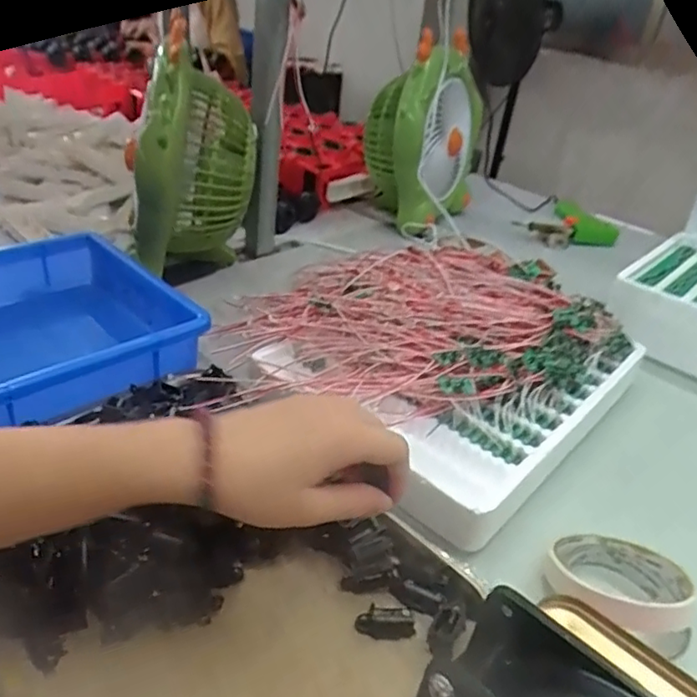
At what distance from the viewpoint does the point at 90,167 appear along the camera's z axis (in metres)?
0.90

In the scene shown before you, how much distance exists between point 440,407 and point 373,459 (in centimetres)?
19.6

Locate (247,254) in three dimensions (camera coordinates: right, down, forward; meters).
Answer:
(-0.142, -0.133, 0.841)

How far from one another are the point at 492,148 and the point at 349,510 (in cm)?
246.0

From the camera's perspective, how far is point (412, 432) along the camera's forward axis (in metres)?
0.49

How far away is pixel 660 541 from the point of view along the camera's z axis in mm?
495

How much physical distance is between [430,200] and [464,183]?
6.15 inches

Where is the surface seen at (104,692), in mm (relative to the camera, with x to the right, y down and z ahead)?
(-132, 186, 323)

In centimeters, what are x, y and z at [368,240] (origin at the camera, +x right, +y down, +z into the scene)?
(3.1, -17.0, 93.5)

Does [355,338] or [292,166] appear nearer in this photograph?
[355,338]

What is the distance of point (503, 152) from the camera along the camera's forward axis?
101.58 inches

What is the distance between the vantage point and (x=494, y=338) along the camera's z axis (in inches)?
22.64

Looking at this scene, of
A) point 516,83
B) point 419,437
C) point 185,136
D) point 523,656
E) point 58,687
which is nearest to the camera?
point 523,656

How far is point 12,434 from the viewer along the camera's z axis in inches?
11.98

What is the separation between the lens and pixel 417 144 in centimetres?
87.4

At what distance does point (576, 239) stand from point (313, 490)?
833mm

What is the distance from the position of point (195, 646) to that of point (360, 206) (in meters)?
0.83

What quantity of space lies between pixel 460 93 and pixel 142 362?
2.261ft

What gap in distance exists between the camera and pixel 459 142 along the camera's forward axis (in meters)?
0.97

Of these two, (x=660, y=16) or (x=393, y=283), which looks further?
(x=660, y=16)

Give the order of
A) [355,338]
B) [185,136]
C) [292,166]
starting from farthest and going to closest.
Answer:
[292,166] > [185,136] > [355,338]

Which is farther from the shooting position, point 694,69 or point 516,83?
point 516,83

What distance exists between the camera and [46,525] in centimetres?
30.5
